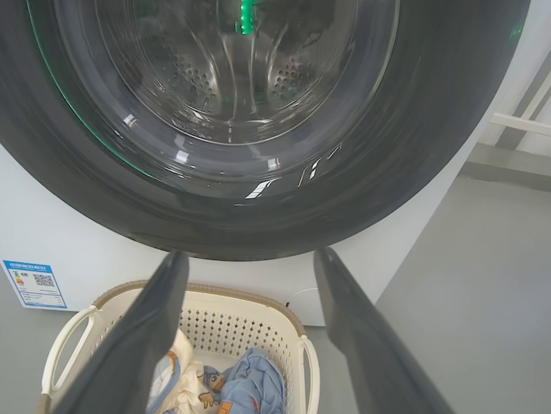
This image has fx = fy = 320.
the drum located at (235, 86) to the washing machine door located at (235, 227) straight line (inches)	6.3
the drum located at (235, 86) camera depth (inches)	13.7
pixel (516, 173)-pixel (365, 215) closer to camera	pixel (365, 215)
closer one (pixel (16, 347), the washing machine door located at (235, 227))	washing machine door located at (235, 227)
